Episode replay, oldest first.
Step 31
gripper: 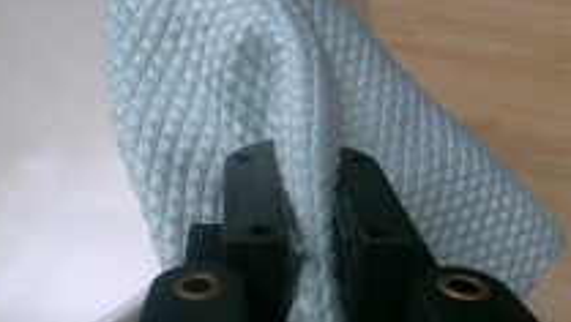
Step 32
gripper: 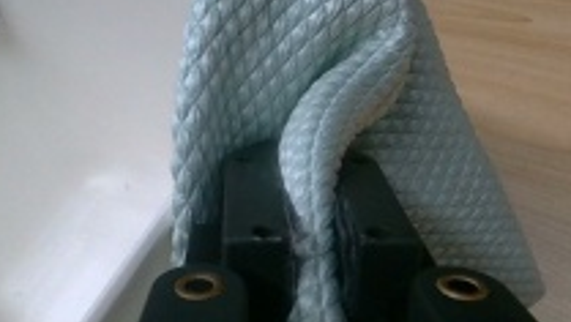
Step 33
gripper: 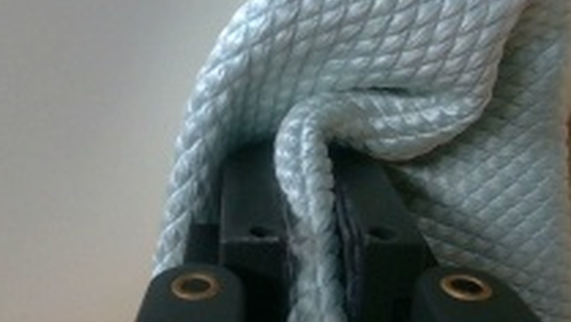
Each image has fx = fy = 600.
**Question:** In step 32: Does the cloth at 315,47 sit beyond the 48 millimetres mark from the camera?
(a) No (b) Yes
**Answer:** b

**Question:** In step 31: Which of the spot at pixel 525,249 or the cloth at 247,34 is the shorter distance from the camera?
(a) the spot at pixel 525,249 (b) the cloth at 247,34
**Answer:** b

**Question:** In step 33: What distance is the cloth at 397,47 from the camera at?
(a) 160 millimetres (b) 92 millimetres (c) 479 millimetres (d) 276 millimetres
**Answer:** b

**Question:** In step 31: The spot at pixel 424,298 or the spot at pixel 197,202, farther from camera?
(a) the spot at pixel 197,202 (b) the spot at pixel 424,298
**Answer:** a

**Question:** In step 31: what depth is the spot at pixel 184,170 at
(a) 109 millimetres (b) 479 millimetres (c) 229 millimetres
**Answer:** a

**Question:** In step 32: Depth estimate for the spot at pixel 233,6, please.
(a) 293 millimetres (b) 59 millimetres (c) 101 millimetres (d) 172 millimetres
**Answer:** c

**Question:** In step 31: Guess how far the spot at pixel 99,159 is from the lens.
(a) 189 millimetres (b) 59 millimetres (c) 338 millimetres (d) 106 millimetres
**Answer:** c

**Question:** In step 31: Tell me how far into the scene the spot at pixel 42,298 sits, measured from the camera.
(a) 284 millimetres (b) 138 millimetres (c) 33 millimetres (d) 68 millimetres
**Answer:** a

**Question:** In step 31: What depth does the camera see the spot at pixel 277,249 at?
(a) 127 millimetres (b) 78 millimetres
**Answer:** b

